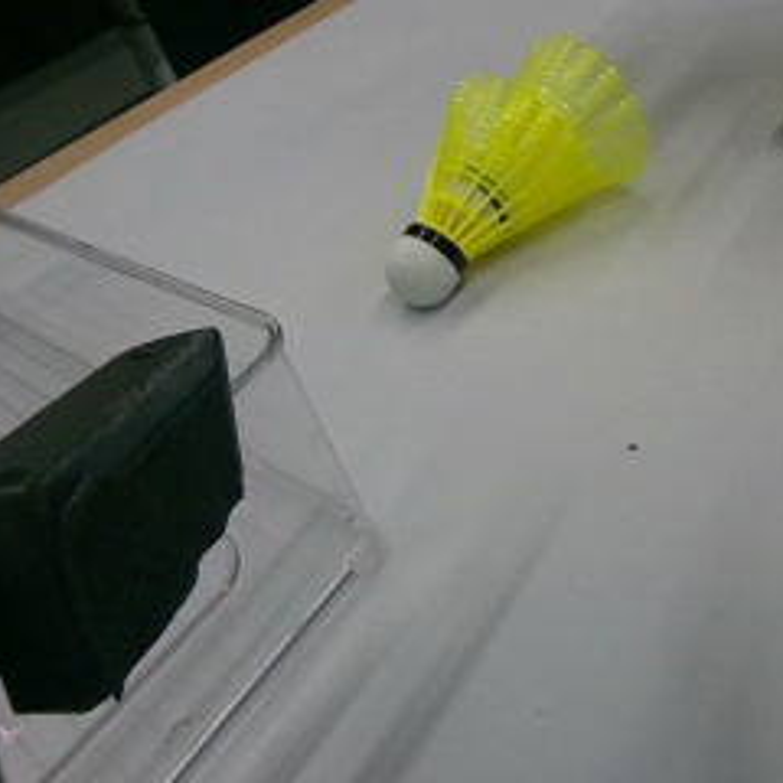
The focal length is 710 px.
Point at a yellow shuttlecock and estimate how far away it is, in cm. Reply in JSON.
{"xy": [543, 132], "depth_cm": 25.8}
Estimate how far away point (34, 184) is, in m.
0.444
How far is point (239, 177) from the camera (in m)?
0.373
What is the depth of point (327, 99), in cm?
43.0
